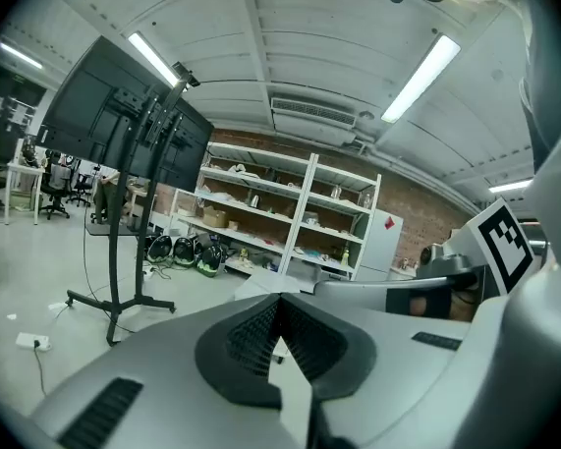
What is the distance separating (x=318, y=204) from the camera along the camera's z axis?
8.403ft

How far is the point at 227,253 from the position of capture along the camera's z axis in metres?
2.36

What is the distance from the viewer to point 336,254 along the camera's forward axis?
8.274 feet

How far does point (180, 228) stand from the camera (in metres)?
2.75

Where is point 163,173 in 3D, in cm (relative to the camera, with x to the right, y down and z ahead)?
(-84.6, -36.8, 87.8)

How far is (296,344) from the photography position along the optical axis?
8.8 cm

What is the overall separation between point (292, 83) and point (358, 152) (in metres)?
1.64

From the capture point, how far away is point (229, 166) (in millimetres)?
2721

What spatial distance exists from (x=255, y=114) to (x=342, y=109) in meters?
1.66

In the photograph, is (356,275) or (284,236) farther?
(284,236)

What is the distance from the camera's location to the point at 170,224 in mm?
2166

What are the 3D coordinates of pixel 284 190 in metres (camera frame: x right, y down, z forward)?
(0.057, -0.489, 2.072)

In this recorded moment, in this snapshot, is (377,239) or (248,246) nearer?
(377,239)

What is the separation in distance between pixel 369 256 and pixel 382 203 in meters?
1.23

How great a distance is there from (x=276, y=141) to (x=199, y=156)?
191.7 centimetres

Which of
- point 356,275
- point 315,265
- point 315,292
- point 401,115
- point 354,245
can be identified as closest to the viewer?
point 315,292

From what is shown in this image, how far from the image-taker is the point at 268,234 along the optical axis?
8.863 ft

